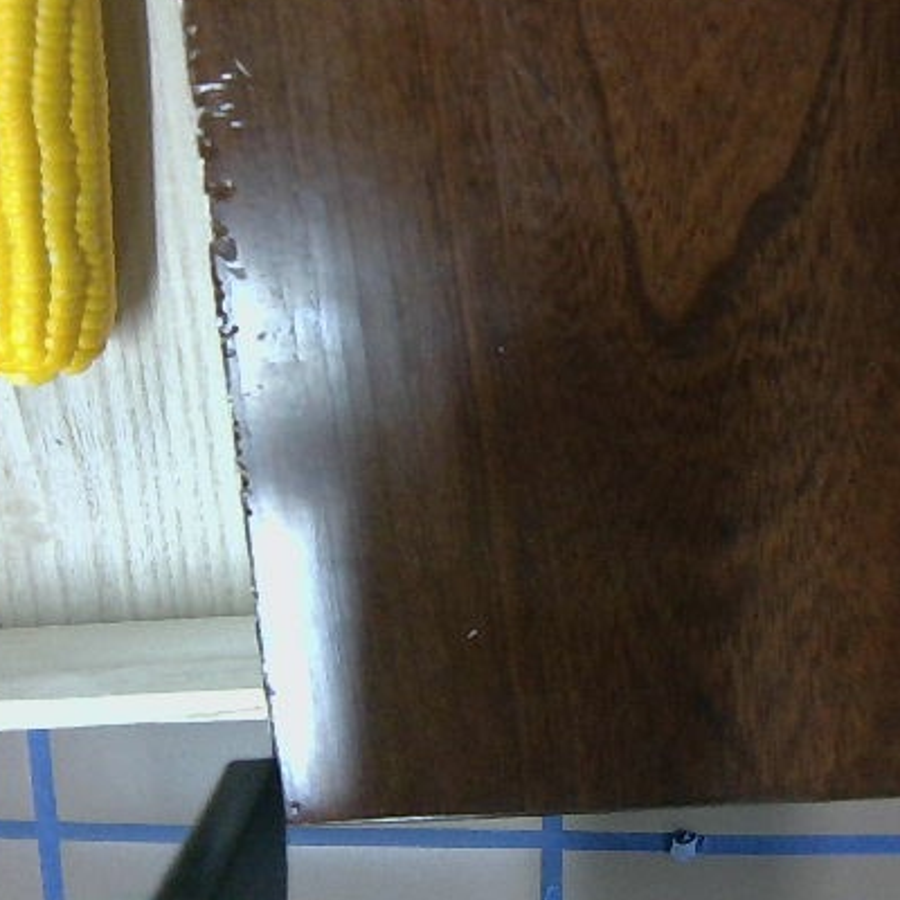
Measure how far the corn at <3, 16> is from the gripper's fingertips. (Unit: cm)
23.4
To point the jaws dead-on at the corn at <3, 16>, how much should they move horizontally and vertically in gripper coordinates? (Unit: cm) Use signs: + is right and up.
(-14.2, 14.3)
